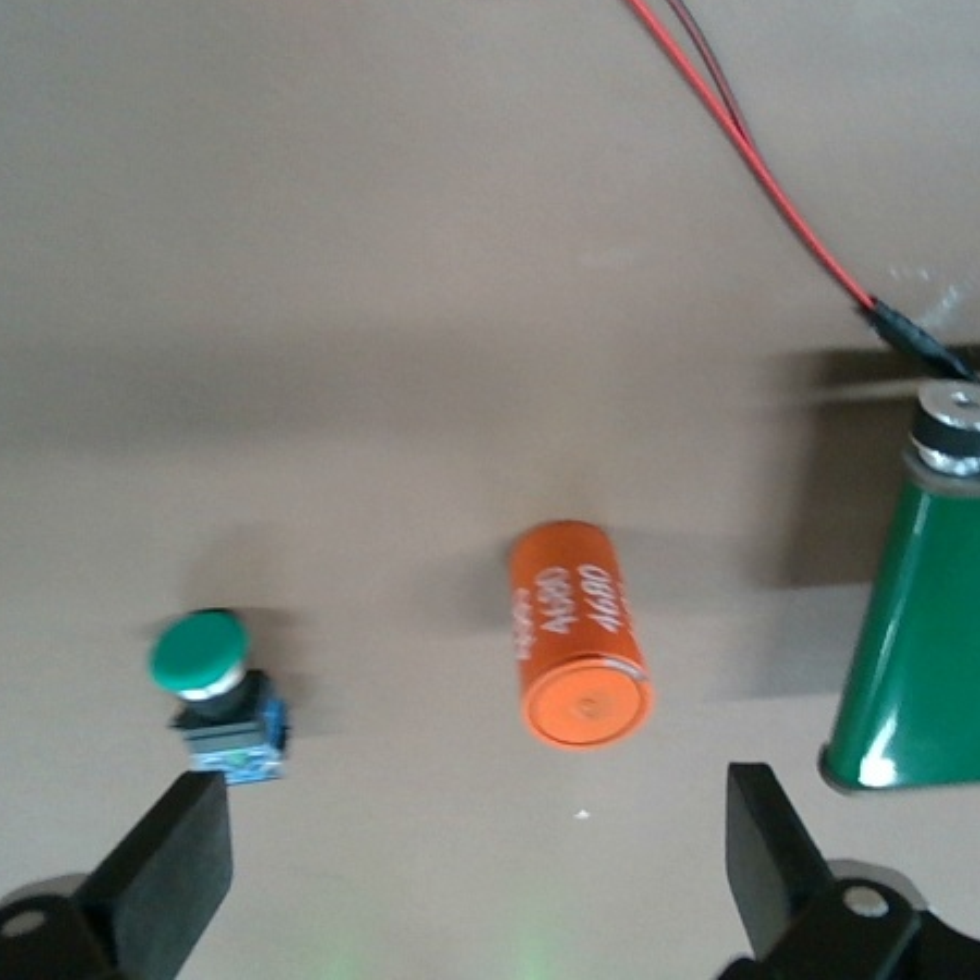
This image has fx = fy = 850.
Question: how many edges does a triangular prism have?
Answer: A triangular prism has nine edges.

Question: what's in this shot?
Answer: A green push button, an orange cylinder marked 4680 and a green metal container sit on a plain surface, with a red and a dark wire at the top right.

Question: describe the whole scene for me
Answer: Two black gripper fingers reach in from the bottom corners over a plain greyish-beige surface. A green-capped push button is on the left, an orange 4680 cylinder is near the middle, and a green container with a metal cap is cut off by the right edge. A red wire and a darker one run down from the top toward the container's cap.

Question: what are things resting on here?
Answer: a plain greyish-beige surface

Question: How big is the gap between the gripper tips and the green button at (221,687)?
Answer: around 0.206 metres

